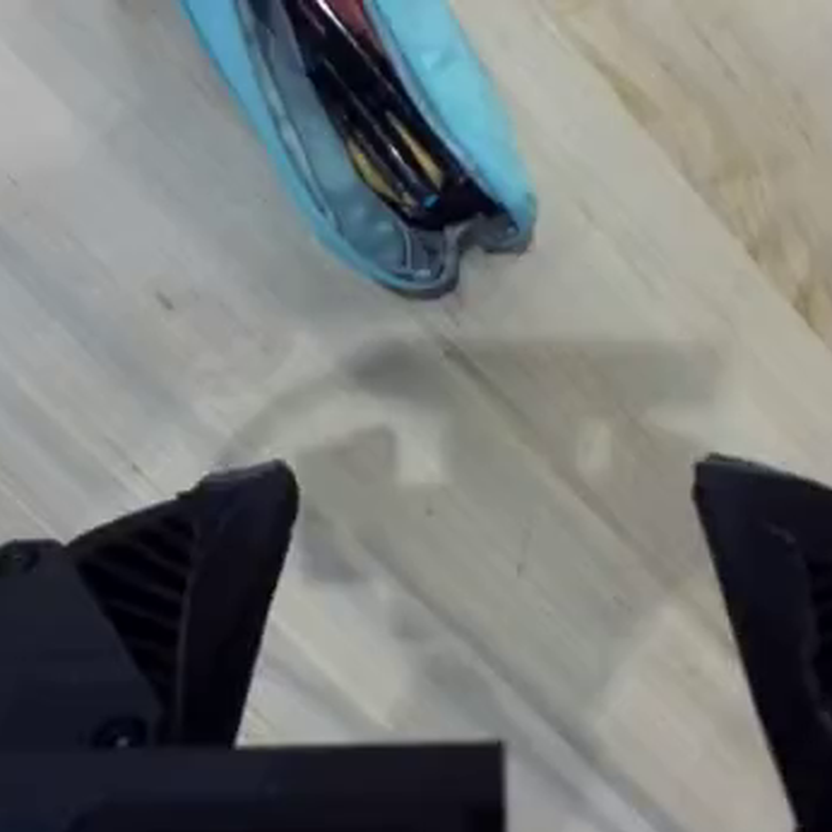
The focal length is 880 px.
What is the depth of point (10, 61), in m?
0.369
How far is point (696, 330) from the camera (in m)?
0.416
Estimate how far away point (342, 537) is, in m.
0.409
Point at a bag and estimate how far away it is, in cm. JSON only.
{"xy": [359, 80], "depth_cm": 33.5}
